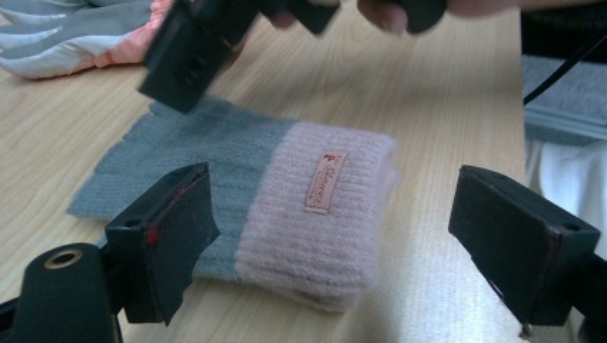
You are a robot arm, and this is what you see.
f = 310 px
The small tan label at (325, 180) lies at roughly 13.1 cm from the camera.
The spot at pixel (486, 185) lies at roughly 8.3 cm from the camera.
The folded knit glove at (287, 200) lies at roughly 13.0 cm from the camera.
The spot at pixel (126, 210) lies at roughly 7.1 cm from the camera.
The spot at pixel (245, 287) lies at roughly 14.0 cm from the camera.
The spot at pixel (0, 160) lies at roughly 19.7 cm from the camera.
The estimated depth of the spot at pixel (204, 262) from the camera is 12.3 cm.
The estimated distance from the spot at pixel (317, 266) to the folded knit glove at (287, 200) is 3.0 cm.
